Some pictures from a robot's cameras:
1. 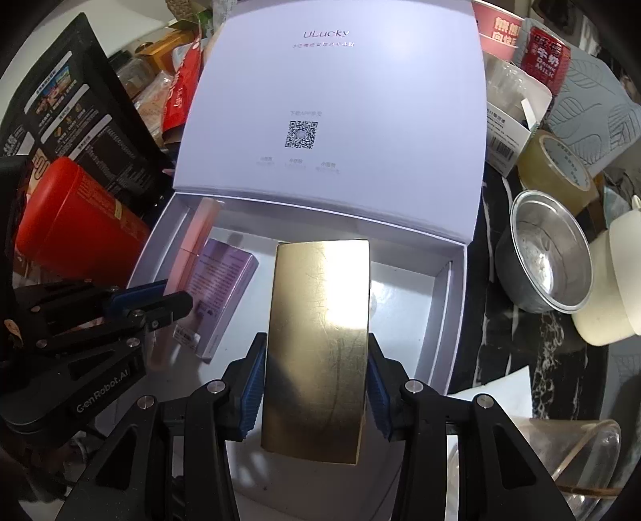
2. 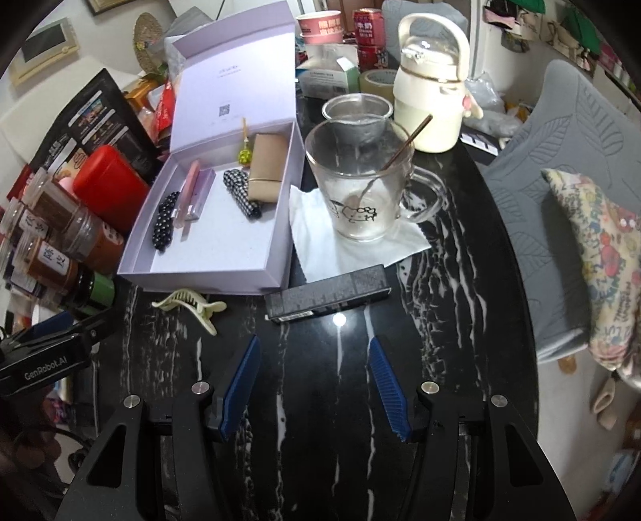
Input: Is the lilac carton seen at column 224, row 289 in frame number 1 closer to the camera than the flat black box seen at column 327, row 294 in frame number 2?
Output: Yes
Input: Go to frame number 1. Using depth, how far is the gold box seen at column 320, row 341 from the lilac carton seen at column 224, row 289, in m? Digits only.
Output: 0.109
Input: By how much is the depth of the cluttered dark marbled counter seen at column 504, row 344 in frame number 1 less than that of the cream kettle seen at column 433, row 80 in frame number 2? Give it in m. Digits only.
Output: 0.042
